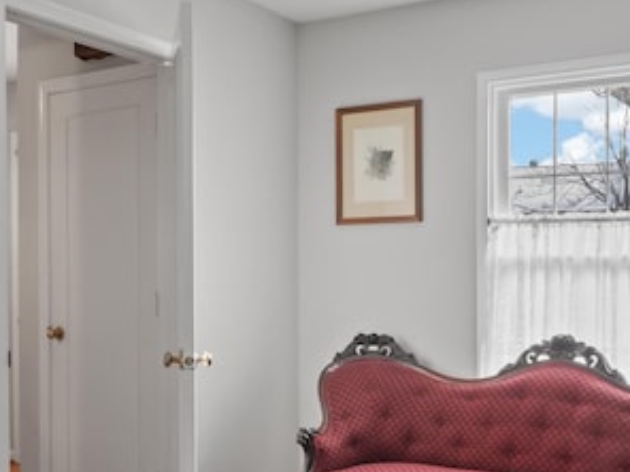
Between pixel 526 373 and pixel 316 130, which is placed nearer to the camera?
pixel 526 373

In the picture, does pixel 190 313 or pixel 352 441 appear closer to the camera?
pixel 190 313

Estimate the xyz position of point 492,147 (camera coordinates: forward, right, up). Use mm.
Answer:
(3540, 827, 407)

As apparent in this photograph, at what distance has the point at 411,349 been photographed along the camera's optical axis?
368cm

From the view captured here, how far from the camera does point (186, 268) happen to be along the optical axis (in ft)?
8.78

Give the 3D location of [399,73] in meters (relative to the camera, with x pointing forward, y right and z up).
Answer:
(3.83, 0.42, 0.79)

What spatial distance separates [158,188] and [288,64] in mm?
995

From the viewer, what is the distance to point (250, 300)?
3785mm

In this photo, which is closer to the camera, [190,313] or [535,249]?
[190,313]

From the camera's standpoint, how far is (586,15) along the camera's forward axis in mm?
3311

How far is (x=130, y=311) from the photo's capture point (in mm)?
3735

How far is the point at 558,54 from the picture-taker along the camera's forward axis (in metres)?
3.36

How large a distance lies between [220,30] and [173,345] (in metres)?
1.46

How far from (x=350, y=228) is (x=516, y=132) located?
96cm

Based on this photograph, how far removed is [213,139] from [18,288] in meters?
1.68

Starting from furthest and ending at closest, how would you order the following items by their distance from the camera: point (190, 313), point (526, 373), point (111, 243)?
1. point (111, 243)
2. point (526, 373)
3. point (190, 313)

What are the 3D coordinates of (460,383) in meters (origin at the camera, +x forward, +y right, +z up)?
(3.28, 0.64, -0.65)

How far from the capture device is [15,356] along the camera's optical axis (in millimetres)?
4524

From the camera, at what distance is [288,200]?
4.06m

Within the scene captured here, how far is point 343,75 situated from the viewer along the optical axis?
401 cm

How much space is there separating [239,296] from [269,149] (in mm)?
764

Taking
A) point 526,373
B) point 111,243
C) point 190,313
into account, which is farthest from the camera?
point 111,243

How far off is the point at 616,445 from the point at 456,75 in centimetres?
184
